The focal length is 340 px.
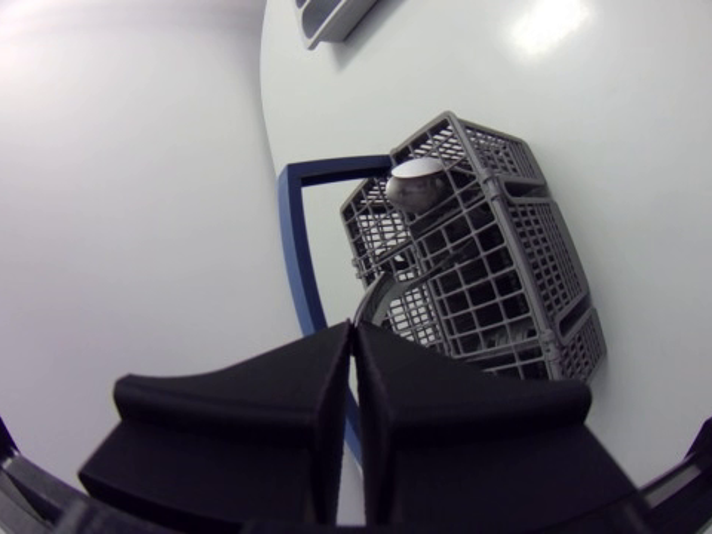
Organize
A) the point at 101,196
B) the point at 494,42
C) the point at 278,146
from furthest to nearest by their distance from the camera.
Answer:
the point at 278,146 > the point at 101,196 > the point at 494,42

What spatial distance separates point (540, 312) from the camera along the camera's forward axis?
0.557 feet

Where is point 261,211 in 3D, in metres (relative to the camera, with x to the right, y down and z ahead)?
(-0.197, -0.115, 0.677)

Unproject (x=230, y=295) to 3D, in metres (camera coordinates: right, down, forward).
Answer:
(-0.233, 0.056, 0.597)

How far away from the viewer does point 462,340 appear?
21.7 centimetres

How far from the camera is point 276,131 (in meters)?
0.664

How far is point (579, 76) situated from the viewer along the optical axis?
20.5cm

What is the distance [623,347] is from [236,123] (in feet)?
2.641

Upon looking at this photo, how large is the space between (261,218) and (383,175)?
47.6 cm

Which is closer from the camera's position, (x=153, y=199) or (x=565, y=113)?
(x=565, y=113)

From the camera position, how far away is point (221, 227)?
0.619 metres

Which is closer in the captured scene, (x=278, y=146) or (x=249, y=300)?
(x=249, y=300)

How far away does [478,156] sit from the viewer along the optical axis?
0.620 ft

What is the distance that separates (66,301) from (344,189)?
0.517 m

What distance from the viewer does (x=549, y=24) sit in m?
0.208

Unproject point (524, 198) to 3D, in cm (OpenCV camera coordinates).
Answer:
(13.1, -5.2, 23.5)

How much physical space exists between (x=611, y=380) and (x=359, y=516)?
2.011 ft

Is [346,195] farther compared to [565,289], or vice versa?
[346,195]

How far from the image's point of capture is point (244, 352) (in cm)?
58.1

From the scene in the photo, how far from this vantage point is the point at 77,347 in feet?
1.332

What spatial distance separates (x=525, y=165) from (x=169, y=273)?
1.869 feet

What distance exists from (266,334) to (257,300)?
0.221 feet

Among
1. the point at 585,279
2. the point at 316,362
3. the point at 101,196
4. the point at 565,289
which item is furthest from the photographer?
the point at 101,196
